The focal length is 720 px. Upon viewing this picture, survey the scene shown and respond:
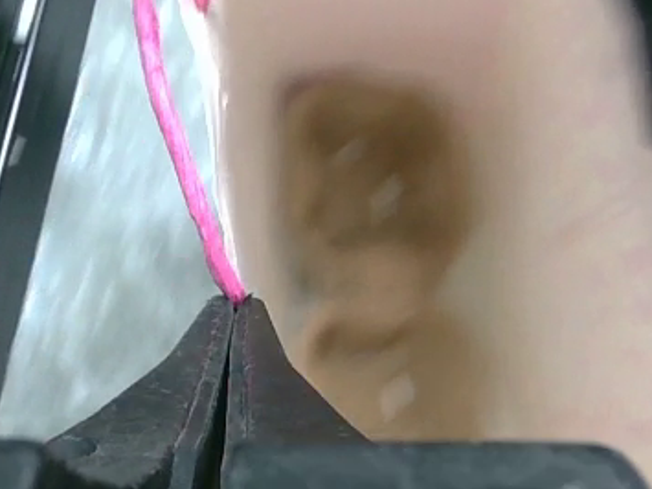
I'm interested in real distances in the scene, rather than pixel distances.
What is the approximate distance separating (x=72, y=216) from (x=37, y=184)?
0.110ft

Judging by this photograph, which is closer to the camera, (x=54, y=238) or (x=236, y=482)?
(x=236, y=482)

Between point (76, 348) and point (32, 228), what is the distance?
87 millimetres

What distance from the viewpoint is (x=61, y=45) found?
1.665ft

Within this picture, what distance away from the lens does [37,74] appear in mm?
500

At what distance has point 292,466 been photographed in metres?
0.03

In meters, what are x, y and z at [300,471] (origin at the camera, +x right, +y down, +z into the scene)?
(-0.001, 0.010, 0.034)

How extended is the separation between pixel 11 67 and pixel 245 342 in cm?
45.5

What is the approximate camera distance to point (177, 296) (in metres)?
0.49

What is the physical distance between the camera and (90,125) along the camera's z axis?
0.50 metres

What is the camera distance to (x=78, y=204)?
1.596 feet

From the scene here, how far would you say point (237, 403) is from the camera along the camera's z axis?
91 mm

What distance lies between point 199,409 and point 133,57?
0.47 metres

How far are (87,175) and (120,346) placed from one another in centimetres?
12.1

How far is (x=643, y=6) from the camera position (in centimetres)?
15.5

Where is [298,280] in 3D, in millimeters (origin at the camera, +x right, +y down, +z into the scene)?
(-14, 18, 359)

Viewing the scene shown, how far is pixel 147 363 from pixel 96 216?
0.11 metres

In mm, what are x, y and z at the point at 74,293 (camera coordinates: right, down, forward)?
(-170, 33, 475)

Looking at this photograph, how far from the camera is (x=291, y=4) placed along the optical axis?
27.6cm
